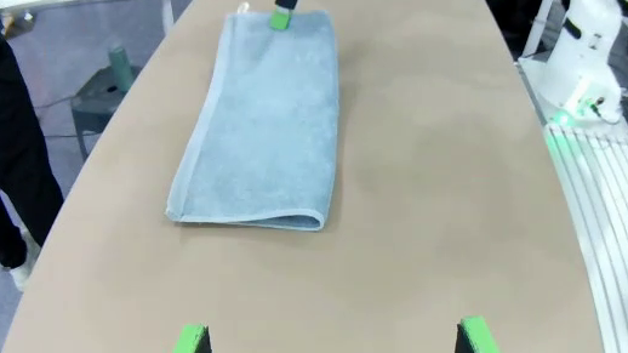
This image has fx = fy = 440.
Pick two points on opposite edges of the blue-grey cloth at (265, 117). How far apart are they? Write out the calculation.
Physical span: about 17.4 cm
Edges: (200, 113), (337, 123)
Span in pixels = sqrt((337 - 200)^2 + (123 - 113)^2) = 137 px
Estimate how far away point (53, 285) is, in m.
0.383
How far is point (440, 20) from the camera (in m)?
0.757
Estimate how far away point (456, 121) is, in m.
0.569
